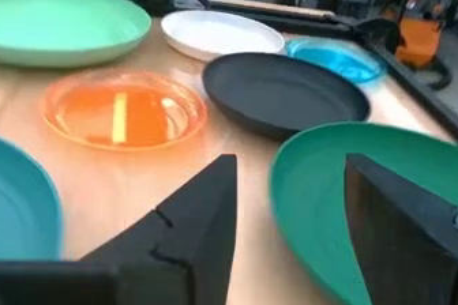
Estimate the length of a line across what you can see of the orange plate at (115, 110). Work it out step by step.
Physical size ≈ 15.5 cm
Edge pixels: (44, 110), (206, 110)
Size in the image = 206 - 44 = 162 px
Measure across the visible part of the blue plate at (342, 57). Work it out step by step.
Physical size ≈ 14.7 cm
Edge pixels: (295, 39), (379, 74)
Size in the image = sqrt((379 - 295)^2 + (74 - 39)^2) = 91 px
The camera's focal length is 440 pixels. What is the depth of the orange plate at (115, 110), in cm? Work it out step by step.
Distance = focal length * physical size / size in the image = 440 * 15.5 / 162 = 42.1 cm
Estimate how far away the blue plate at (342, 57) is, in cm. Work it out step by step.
Distance = focal length * physical size / size in the image = 440 * 14.7 / 91 = 71.1 cm
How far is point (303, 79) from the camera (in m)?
0.569
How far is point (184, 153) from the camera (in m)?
0.400
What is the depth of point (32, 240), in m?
0.260
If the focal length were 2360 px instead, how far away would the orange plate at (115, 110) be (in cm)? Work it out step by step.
Distance = focal length * physical size / size in the image = 2360 * 15.5 / 162 = 225.8 cm
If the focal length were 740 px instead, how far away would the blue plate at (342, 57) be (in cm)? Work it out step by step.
Distance = focal length * physical size / size in the image = 740 * 14.7 / 91 = 119.5 cm
